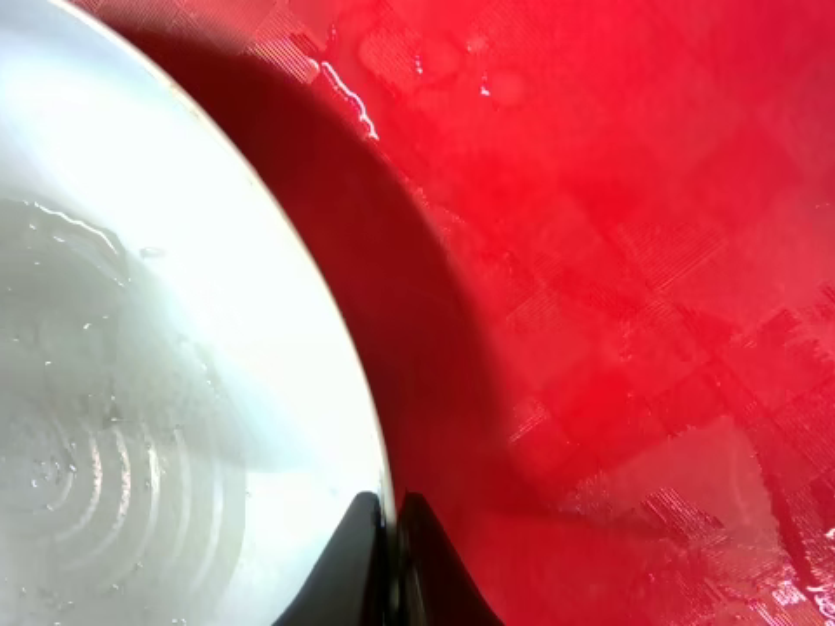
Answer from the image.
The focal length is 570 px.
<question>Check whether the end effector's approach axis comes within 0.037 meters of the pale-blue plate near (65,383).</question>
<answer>no</answer>
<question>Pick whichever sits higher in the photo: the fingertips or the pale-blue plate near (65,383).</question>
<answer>the pale-blue plate near (65,383)</answer>
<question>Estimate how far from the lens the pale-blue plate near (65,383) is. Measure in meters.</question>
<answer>0.111 meters</answer>
